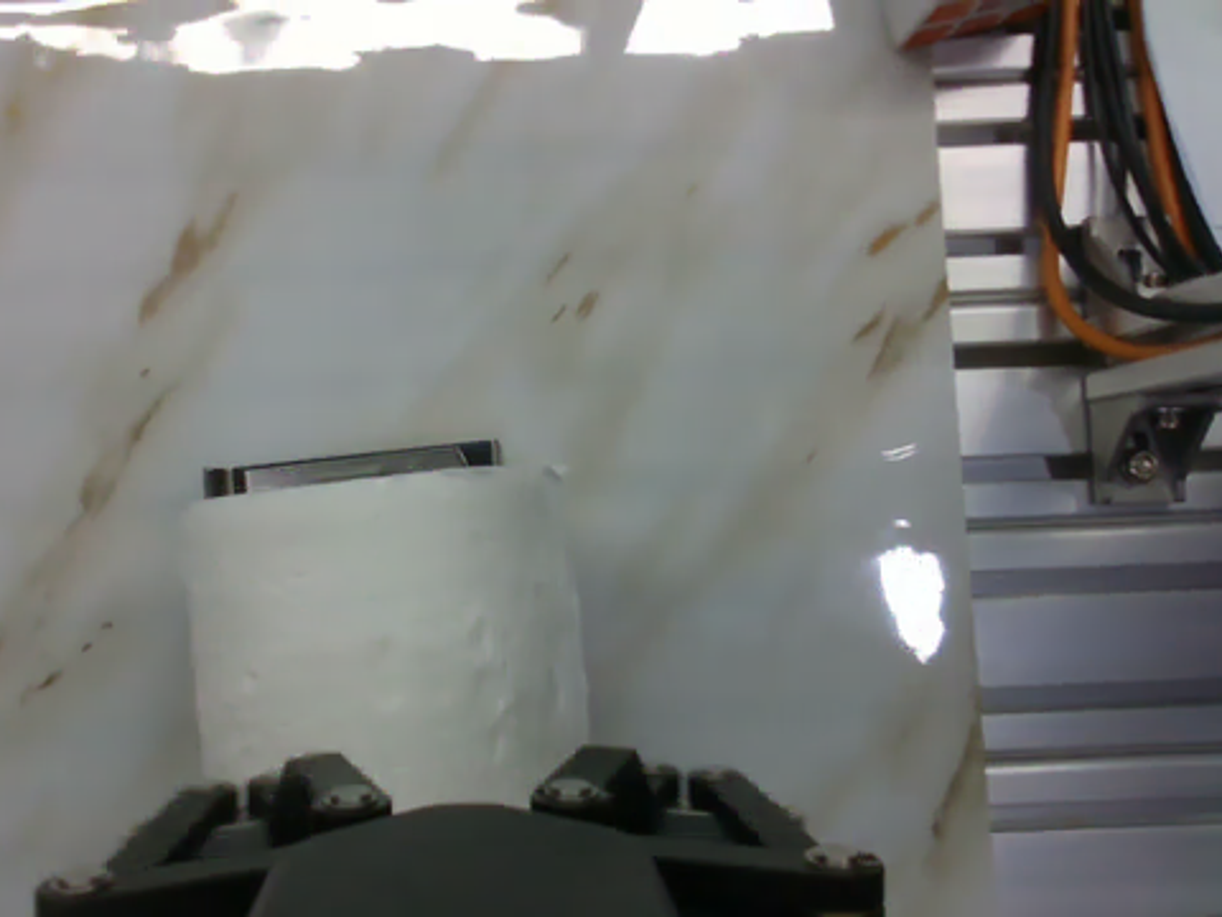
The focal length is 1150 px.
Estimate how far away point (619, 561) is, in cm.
40.4
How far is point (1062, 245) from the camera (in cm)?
39.7
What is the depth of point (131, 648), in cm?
40.5
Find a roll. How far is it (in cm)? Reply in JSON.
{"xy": [385, 607], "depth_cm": 29.2}
